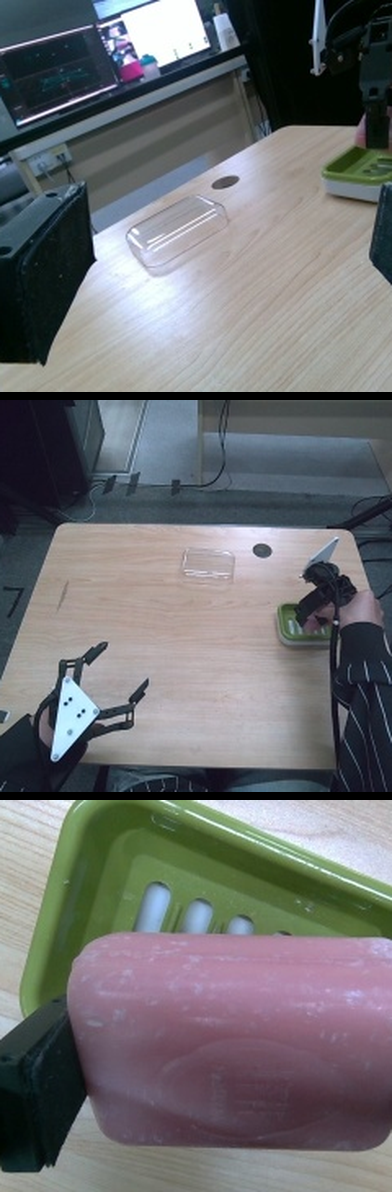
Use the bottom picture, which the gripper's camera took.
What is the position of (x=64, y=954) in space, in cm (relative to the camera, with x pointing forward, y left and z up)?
(12.4, 4.4, 1.4)

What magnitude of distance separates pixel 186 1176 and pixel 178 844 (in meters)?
0.15

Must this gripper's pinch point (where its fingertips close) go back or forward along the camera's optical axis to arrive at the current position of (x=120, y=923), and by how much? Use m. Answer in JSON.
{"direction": "forward", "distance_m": 0.028}

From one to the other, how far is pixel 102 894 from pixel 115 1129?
0.08m

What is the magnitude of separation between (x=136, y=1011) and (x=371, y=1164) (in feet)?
0.55

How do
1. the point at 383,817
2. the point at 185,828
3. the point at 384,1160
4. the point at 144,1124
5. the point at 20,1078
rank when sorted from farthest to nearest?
the point at 384,1160
the point at 383,817
the point at 185,828
the point at 144,1124
the point at 20,1078

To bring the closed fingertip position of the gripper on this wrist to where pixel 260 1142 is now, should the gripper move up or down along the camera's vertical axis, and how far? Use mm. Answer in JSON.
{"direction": "down", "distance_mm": 27}

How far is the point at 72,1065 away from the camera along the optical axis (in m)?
0.07

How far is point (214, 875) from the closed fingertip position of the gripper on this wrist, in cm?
5.6

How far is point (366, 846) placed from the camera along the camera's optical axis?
0.452 feet

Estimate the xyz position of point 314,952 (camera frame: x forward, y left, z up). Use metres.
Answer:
(0.069, -0.024, 0.009)

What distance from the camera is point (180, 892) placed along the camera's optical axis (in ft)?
0.45

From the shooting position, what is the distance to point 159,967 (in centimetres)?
6.6

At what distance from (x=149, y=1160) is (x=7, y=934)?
122 millimetres

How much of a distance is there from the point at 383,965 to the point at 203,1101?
4.6cm

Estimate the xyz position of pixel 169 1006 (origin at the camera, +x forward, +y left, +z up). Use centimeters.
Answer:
(6.5, 0.5, -0.2)

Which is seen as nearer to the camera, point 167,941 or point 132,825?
point 167,941

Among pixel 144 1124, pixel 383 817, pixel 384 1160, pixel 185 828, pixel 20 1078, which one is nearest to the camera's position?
pixel 20 1078

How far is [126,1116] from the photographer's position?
82 millimetres

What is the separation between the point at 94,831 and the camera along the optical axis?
109 millimetres

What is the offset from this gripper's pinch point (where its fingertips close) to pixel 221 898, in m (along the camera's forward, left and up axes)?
(0.025, 0.007, 0.044)

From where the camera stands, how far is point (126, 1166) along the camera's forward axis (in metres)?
0.18

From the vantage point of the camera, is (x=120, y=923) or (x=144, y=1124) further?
(x=120, y=923)

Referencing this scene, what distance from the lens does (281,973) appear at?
0.06m

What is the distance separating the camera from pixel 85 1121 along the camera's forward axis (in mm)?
172

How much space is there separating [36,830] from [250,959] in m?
0.12

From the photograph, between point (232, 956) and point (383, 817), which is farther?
point (383, 817)
